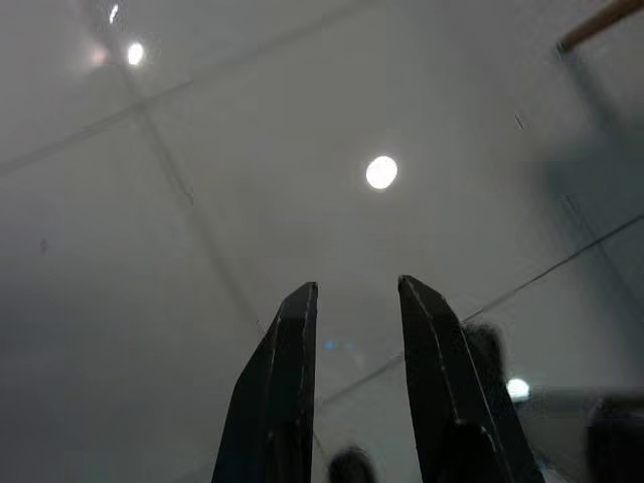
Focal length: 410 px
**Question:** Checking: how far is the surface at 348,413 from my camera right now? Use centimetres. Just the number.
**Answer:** 59.1

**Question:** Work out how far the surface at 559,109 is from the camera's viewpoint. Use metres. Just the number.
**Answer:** 0.770

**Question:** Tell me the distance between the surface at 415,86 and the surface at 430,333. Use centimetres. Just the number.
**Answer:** 77.2

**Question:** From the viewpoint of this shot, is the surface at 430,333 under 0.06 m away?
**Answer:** No

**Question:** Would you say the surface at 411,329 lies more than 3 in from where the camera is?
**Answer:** Yes

